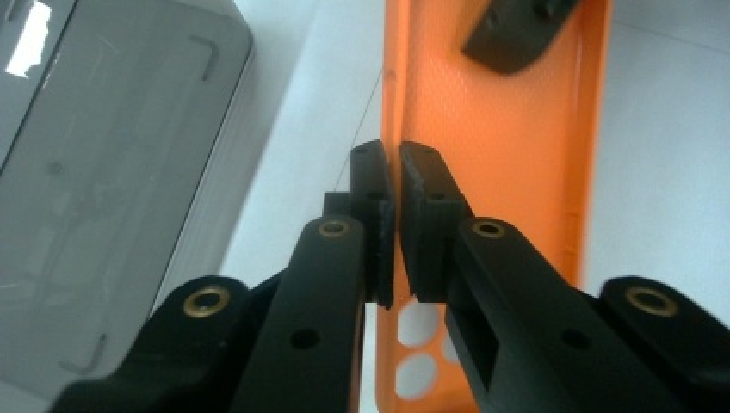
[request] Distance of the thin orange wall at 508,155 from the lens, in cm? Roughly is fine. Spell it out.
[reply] Eleven centimetres.
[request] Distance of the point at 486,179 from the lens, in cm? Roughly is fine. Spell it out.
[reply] Eleven centimetres.
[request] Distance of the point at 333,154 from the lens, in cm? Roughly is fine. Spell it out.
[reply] Nineteen centimetres.
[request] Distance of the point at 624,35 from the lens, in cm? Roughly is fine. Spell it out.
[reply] Nineteen centimetres.
